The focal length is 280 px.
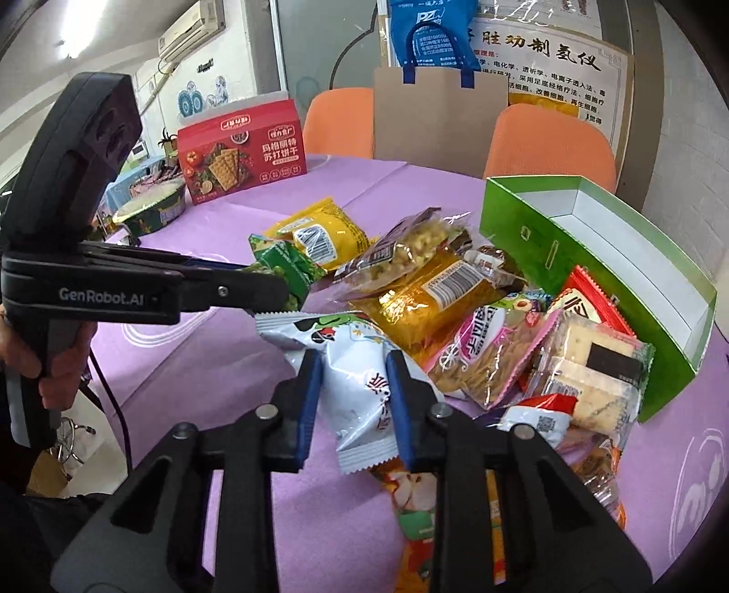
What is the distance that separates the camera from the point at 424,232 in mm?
192

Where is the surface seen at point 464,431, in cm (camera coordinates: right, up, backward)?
(3.2, -4.1, -6.8)

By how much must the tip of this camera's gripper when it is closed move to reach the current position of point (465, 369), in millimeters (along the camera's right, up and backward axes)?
(66, -12, -22)

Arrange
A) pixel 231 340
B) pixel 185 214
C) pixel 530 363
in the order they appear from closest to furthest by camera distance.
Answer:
pixel 530 363 → pixel 231 340 → pixel 185 214

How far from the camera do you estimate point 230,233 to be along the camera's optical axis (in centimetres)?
35.0

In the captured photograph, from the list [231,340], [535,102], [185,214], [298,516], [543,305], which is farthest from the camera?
[535,102]

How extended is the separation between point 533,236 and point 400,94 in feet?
2.380

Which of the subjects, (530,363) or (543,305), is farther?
(543,305)

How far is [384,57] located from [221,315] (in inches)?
44.85

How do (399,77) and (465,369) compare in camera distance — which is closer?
(465,369)

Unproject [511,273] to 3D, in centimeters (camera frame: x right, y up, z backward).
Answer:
(12.1, 1.0, -18.7)

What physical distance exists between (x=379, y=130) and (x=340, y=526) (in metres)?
0.949

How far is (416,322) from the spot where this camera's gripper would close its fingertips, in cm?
6.2

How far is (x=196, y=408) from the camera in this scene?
0.168 m

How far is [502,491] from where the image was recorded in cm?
5.2

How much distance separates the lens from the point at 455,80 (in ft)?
1.962

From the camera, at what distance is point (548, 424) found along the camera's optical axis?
95 mm

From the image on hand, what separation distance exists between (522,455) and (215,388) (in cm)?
19.6

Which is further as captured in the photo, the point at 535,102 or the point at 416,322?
the point at 535,102

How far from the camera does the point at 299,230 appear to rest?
0.259 metres

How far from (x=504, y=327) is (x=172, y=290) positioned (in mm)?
160

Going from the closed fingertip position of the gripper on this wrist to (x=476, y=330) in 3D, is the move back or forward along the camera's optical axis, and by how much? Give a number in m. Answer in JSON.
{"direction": "forward", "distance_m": 0.029}

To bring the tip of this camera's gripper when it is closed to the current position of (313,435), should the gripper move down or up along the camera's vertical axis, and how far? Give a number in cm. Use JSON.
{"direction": "down", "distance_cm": 5.4}

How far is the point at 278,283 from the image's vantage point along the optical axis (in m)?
0.144

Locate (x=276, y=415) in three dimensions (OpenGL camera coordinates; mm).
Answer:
(-22, -38, -75)

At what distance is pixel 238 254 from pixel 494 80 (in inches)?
31.16

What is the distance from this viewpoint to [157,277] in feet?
0.239
